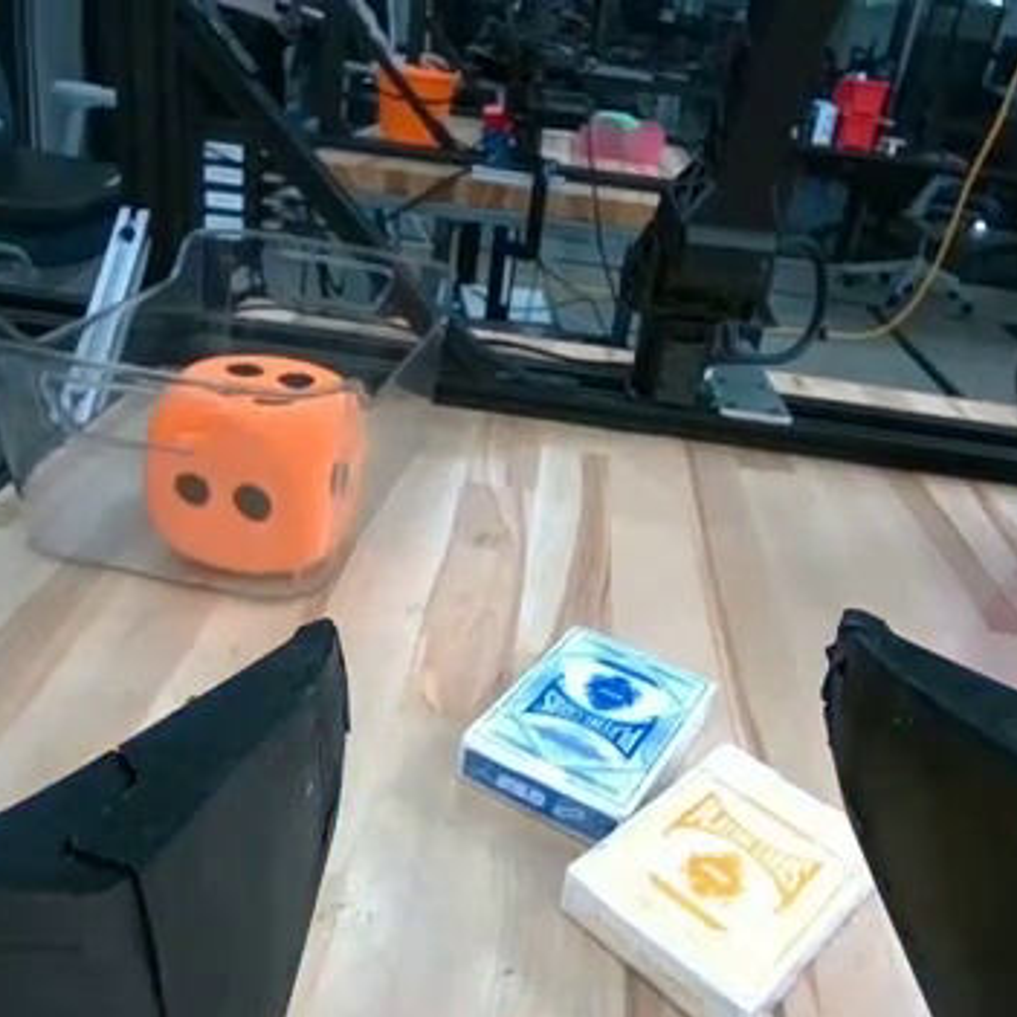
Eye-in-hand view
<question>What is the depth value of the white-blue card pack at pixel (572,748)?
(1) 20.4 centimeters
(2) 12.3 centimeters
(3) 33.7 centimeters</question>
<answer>(3) 33.7 centimeters</answer>
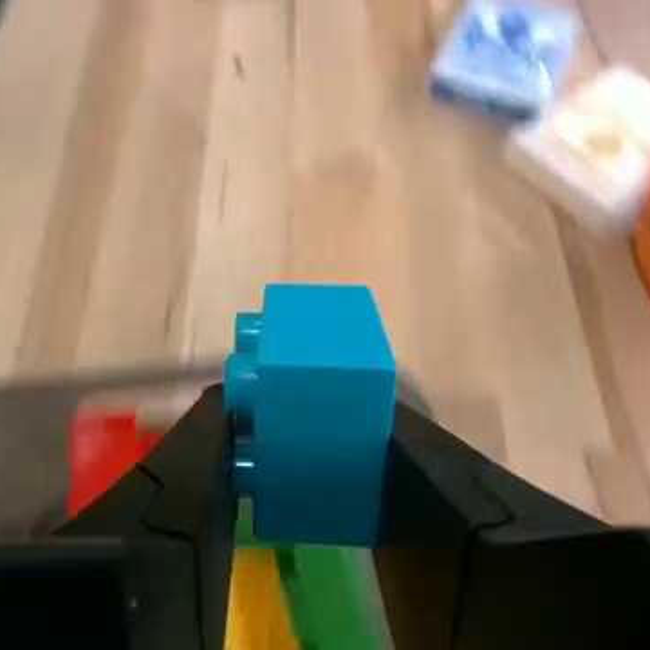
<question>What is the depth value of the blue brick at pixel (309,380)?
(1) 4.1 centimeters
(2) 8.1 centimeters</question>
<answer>(2) 8.1 centimeters</answer>
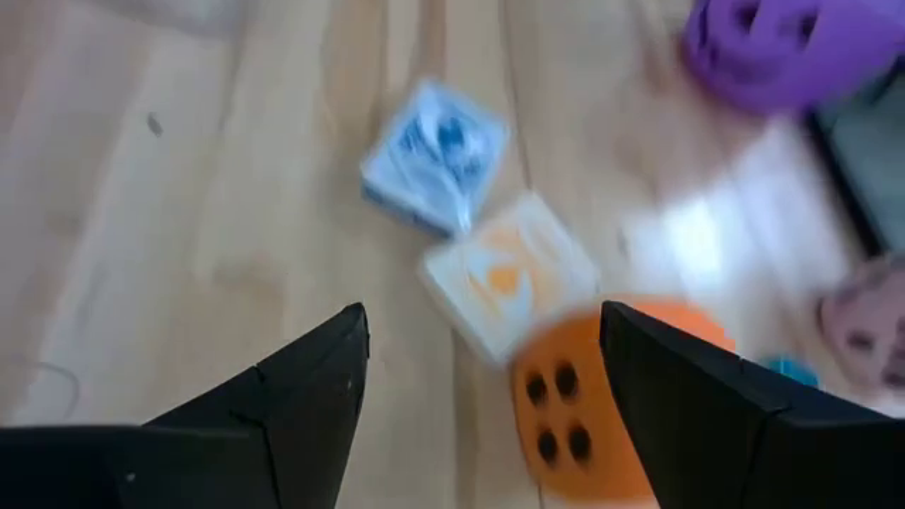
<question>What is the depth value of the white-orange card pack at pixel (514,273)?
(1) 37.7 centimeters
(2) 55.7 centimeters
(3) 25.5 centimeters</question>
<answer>(3) 25.5 centimeters</answer>
